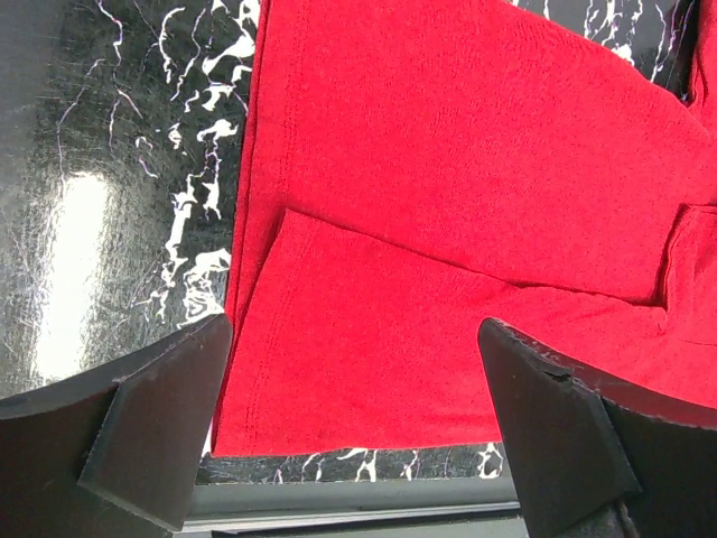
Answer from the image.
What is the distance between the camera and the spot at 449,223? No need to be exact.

0.32 meters

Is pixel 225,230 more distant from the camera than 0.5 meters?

no

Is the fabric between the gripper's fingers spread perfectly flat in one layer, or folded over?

Folded over

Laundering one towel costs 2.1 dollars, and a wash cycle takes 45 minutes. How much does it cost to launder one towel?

Laundering one towel costs 2.1 dollars.

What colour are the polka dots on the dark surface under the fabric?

There are no dots; it has white marble-like veins.

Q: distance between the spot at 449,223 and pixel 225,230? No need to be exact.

0.16 meters

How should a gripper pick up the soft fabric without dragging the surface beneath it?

Pinch a raised edge or fold of the fabric gently and lift it straight up.

